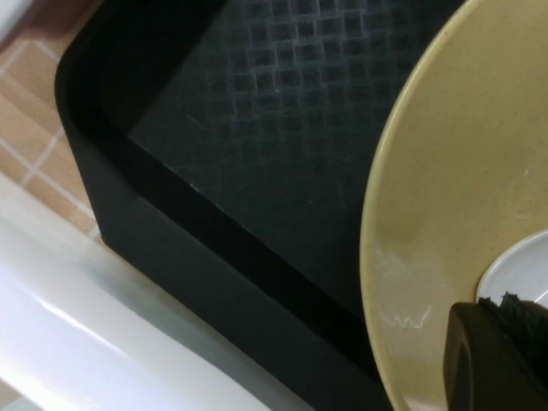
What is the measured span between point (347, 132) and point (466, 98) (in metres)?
0.068

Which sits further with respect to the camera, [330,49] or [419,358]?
[330,49]

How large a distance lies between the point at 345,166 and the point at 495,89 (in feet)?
0.246

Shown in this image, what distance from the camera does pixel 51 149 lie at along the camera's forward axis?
24.7 cm

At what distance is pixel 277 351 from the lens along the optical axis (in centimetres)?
22.0

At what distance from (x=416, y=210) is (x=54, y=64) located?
0.582 feet

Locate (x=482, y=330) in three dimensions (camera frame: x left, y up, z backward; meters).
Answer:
(-0.040, -0.024, -0.098)

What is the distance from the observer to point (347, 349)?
216 mm

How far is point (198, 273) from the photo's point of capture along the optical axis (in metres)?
0.221

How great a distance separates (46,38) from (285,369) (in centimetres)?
18.4

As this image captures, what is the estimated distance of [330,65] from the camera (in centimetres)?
23.7

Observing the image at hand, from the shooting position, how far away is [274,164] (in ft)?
0.787

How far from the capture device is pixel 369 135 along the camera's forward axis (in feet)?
0.778

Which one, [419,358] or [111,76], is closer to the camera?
[419,358]

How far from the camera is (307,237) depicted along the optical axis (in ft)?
0.786

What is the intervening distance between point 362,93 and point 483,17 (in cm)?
8.0

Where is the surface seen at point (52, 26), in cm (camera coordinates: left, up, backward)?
(9.8, 7.9, -23.6)

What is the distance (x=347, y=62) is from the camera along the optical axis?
23.7 centimetres

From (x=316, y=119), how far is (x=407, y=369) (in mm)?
117

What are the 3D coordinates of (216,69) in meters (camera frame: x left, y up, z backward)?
(0.026, 0.063, -0.240)
